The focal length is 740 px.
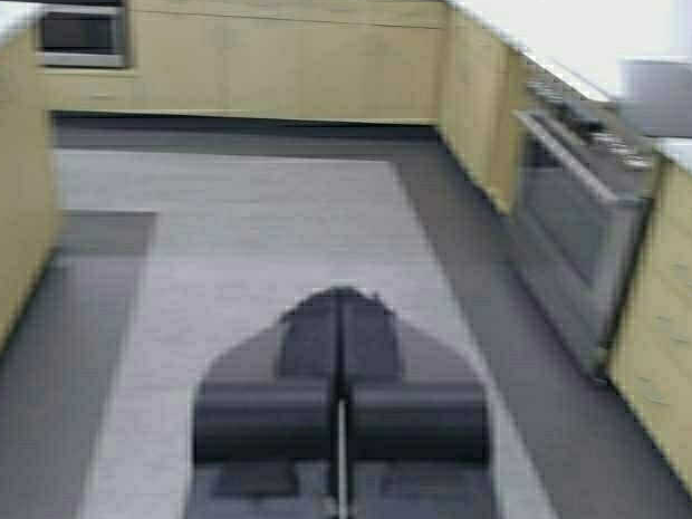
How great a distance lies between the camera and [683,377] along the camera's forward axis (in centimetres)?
175.2

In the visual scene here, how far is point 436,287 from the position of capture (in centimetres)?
265.5

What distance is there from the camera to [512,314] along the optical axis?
2.529 metres

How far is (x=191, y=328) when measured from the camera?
2339 millimetres

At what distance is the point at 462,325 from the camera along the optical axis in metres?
2.445

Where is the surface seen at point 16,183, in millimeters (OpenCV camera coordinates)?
(-963, -222, 2170)

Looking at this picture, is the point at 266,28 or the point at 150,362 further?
the point at 266,28

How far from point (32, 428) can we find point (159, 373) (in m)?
0.374

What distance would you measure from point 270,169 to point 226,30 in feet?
2.382

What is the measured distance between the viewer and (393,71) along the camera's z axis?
382.4 centimetres

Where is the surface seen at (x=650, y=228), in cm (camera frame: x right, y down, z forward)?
(77.8, -8.0, 188.8)

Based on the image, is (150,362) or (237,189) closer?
(150,362)

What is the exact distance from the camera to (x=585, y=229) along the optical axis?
2184mm

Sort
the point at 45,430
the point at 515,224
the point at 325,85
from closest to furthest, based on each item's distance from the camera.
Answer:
1. the point at 45,430
2. the point at 515,224
3. the point at 325,85

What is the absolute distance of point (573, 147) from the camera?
7.403 feet

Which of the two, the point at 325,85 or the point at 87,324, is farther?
the point at 325,85

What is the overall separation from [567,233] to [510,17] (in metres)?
1.393

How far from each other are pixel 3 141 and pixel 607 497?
73.33 inches

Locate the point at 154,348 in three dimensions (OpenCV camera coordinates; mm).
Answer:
(-580, 271, 2235)

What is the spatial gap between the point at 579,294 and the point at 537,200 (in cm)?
43.0

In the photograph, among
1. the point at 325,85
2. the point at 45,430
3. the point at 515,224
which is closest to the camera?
the point at 45,430

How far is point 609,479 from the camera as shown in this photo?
1858mm

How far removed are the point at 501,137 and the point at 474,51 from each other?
47.3 centimetres
